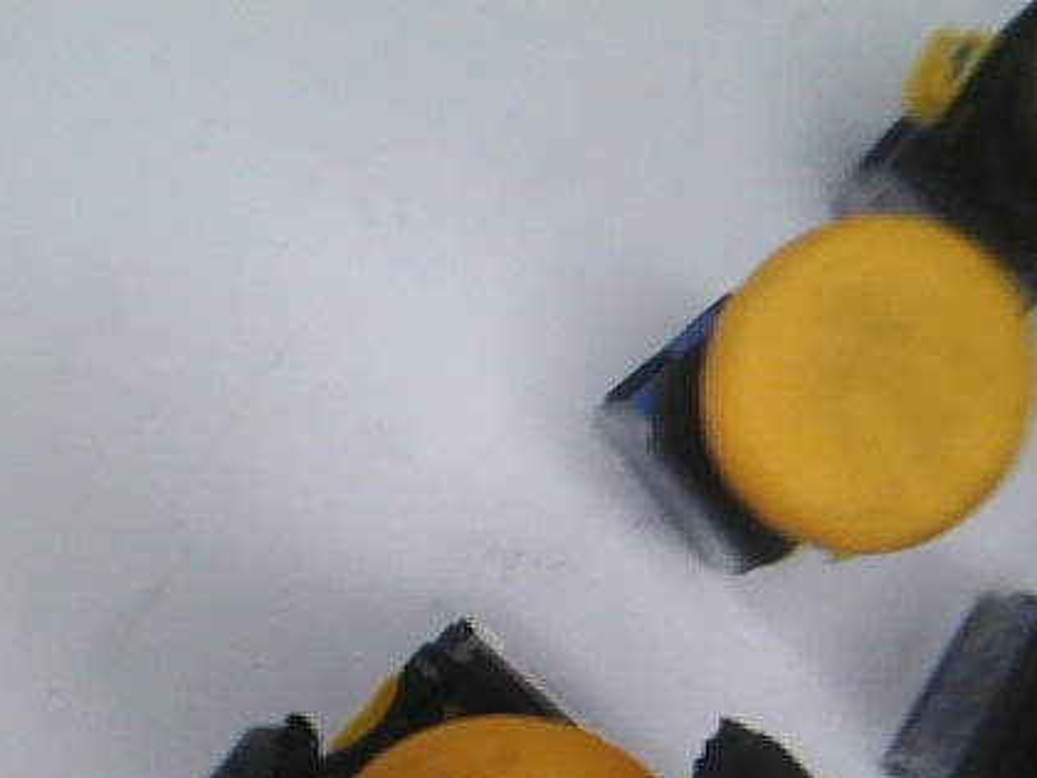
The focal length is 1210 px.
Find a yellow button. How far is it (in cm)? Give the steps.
Location: (870, 364)
Edges: (748, 506), (994, 260)
Span in pixels = √((994 - 748)² + (506 - 260)²) = 348 px
Physical span ≈ 4.0 cm
Distance = focal length × physical span / span in pixels = 1210 × 4.0 / 348 = 13.9 cm
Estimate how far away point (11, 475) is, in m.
0.204
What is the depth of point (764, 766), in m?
0.114
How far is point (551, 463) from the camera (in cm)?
21.1
